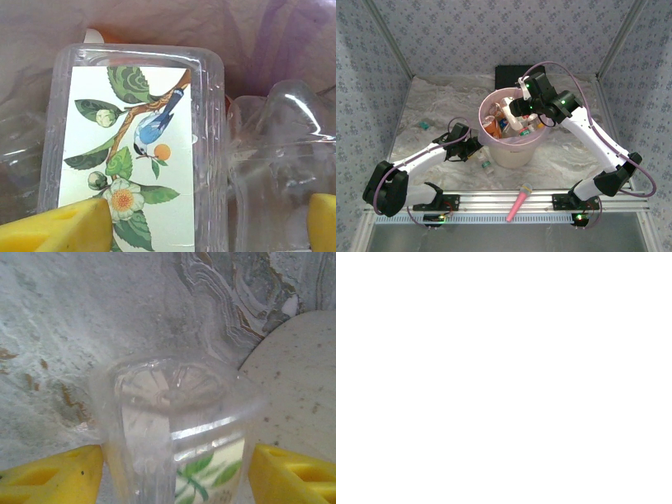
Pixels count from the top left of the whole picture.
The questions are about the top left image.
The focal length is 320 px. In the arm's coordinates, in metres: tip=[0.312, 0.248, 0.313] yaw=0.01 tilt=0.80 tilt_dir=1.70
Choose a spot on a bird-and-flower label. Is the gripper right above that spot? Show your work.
Bird-and-flower label: at (138, 164)
Going straight down, the gripper lands at: (209, 212)
Error right in the image ≈ -0.019 m
Error up in the image ≈ 0.013 m
Image right, in the arm's axes = (cos(yaw), sin(yaw)) = (cos(0.01), sin(0.01)) = (1.000, 0.010)
Image up, in the arm's axes = (-sin(yaw), cos(yaw)) = (-0.010, 1.000)
Move = error right × image right + error up × image up = -0.019 × (1.000, 0.010) + 0.013 × (-0.010, 1.000) = (-0.019, 0.013) m
New position = tip + move = (0.312, 0.248) + (-0.019, 0.013) = (0.293, 0.261) m
Distance to move = √((-0.019)² + 0.013²) = 0.023 m
Lined up (within 0.02 m)? 0.023 ≥ 0.02, so no
